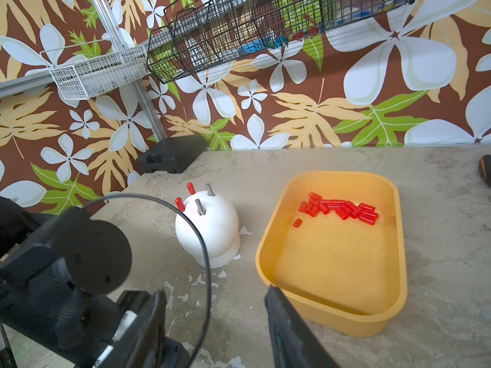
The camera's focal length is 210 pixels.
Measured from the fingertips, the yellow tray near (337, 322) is 21 centimeters away.
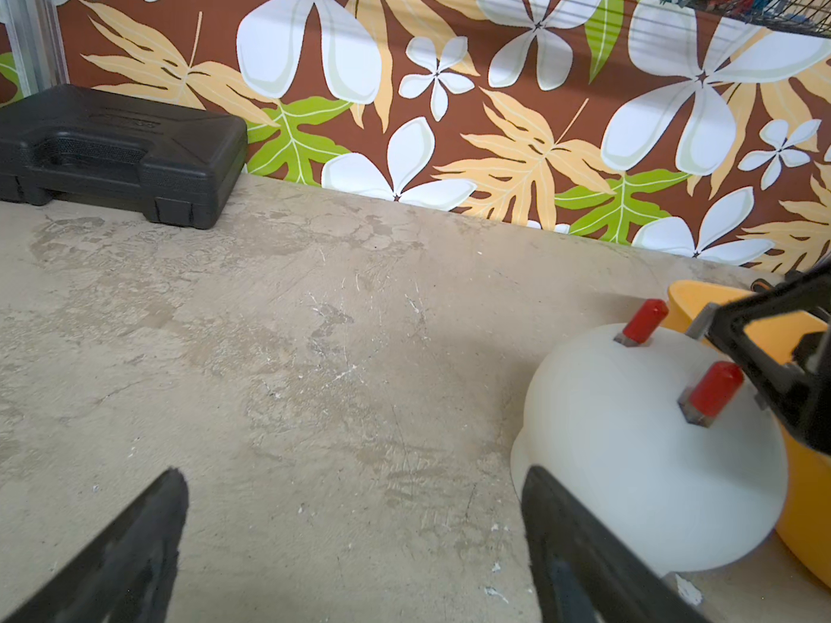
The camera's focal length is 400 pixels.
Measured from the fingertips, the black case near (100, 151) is 41 centimeters away.
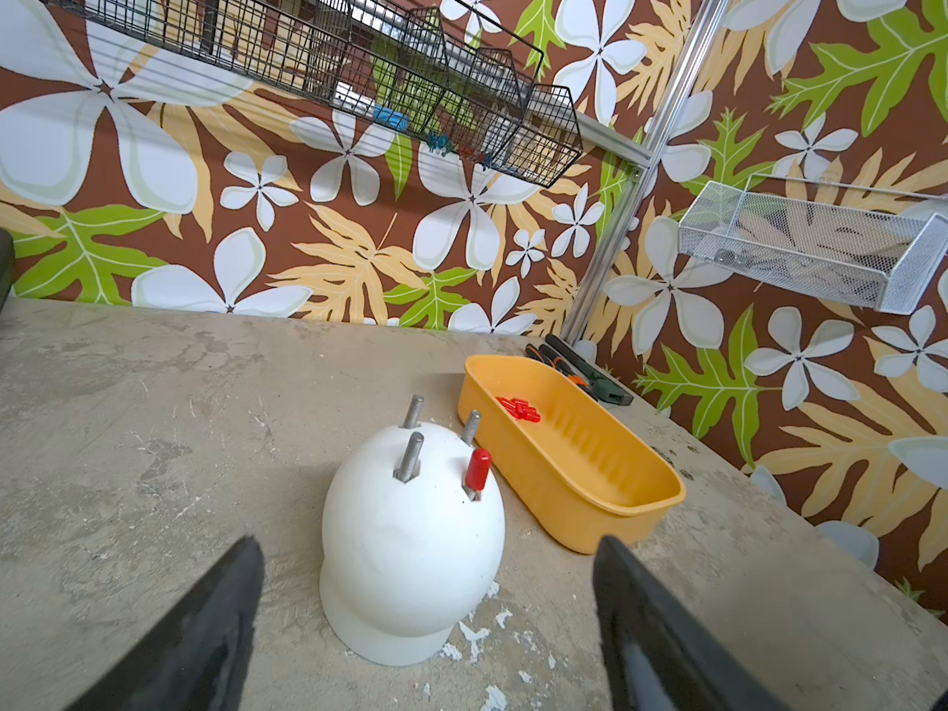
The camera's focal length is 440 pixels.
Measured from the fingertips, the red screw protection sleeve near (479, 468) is 16 centimeters away.
